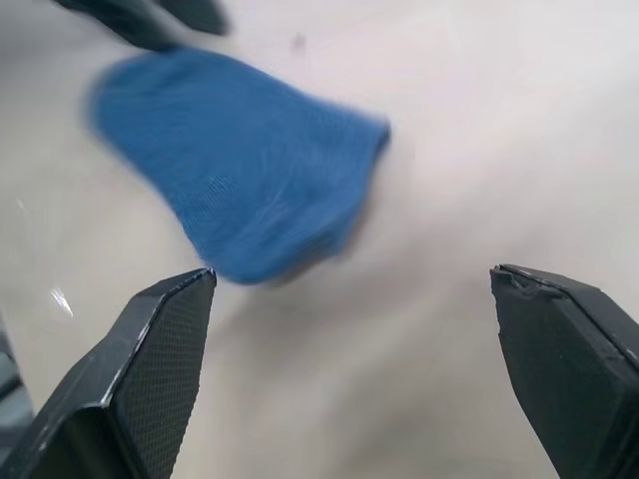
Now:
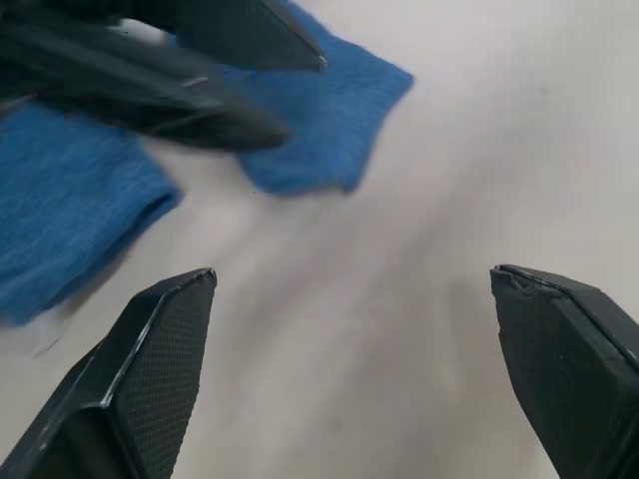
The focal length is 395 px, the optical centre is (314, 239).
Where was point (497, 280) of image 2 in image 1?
on the gripper
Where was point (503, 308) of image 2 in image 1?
on the gripper
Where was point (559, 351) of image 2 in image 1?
on the gripper
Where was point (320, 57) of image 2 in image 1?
moved
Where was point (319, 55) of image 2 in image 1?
moved
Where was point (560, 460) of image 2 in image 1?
on the gripper
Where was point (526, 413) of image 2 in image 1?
on the gripper
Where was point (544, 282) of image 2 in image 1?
on the gripper
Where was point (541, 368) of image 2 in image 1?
on the gripper
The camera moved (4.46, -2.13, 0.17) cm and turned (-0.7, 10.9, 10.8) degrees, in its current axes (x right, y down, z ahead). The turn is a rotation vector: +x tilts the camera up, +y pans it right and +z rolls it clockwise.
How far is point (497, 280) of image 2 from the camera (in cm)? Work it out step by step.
Same point in image 1: it moves with the camera, so can't triangulate
Estimated depth ~ 9.6 cm
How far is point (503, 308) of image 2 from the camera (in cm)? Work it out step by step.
Same point in image 1: it moves with the camera, so can't triangulate
Estimated depth ~ 9.3 cm
